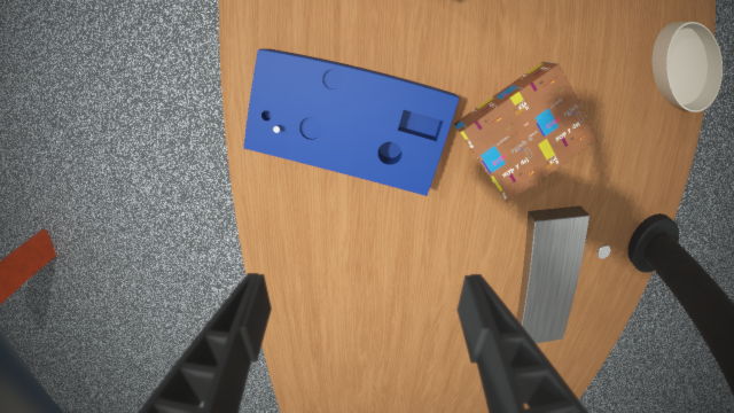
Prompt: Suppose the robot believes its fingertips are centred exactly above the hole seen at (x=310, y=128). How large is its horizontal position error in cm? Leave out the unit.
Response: 8.2

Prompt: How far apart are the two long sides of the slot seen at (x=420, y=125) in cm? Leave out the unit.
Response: 2.2

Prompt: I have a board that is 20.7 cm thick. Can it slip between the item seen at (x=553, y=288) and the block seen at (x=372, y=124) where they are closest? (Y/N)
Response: N

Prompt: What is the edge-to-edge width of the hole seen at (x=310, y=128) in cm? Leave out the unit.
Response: 2.4

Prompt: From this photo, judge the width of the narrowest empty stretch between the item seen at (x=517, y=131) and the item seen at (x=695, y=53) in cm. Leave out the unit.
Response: 12.8

